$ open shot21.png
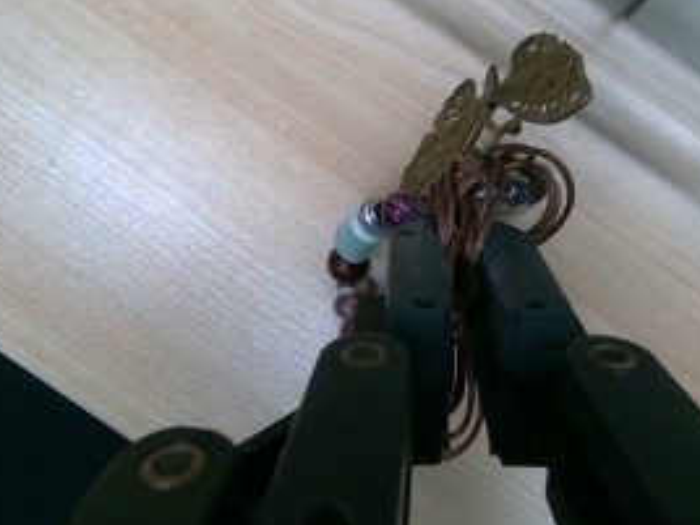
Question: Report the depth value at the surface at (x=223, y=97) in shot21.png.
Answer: roughly 151mm

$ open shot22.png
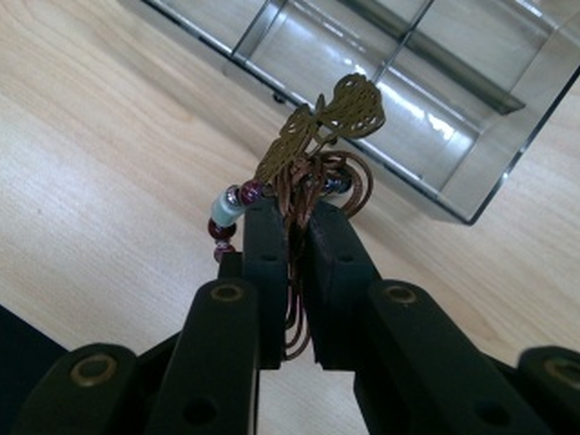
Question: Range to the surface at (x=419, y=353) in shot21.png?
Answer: roughly 78mm

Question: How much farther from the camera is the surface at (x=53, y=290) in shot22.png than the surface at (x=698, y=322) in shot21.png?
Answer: 54mm

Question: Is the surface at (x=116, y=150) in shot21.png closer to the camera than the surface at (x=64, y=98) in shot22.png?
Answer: yes

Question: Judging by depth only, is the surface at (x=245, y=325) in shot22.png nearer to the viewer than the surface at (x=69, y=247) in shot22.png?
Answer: yes

